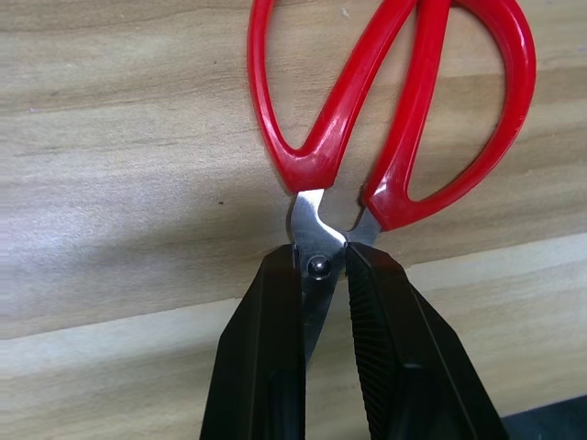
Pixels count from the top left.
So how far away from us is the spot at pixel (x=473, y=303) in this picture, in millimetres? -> roughly 124 mm
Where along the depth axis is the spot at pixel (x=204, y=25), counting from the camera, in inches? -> roughly 3.8 in
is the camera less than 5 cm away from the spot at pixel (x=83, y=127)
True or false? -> false
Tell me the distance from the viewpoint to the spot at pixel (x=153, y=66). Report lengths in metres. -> roughly 0.094 m
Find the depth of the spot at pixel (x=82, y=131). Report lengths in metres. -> roughly 0.093 m
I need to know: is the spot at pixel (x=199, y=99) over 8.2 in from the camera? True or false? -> false
